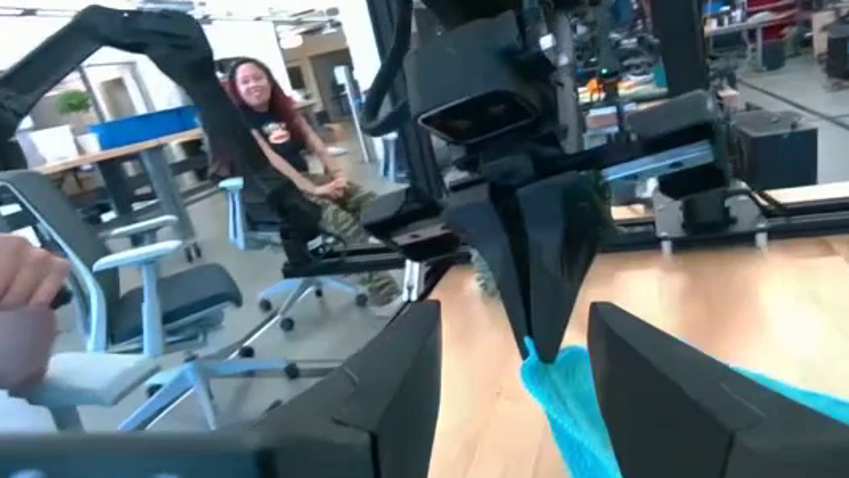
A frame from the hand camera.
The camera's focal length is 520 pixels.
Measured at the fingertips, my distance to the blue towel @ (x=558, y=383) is 126 millimeters.
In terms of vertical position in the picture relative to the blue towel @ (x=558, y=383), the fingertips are further up.
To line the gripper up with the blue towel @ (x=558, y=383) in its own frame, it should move 24 millimeters right and 80 millimeters down.
